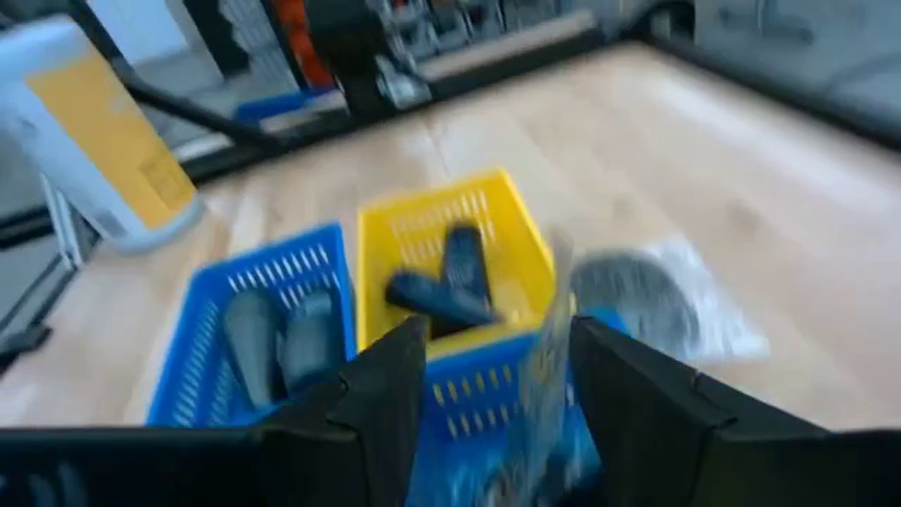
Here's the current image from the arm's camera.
### Which side should the gripper move toward to increase its distance from the blue tray at [296, 266]?
Right.

### Is the gap between the gripper fingertips and the yellow tray at [404, 223] larger than 100 mm, measured in a straight line? Write 1 for yes and 0 for no.
1

